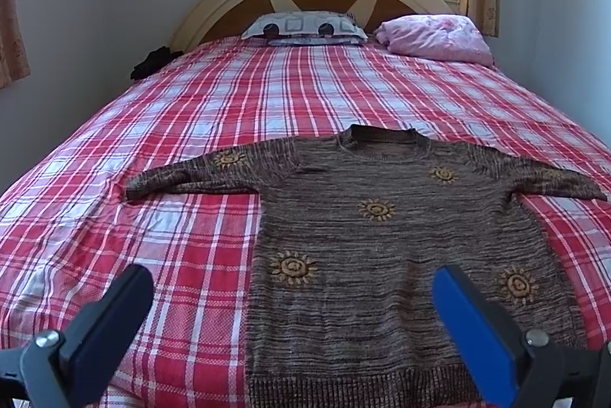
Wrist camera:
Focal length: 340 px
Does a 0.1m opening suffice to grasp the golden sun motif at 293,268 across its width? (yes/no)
Yes.
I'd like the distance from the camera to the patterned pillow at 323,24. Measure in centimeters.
155.8cm.
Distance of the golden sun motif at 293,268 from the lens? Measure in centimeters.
36.6cm.
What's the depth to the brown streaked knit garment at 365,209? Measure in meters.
0.460m.
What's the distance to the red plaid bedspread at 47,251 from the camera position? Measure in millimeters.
367mm.
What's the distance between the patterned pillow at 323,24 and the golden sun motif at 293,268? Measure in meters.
1.468m.
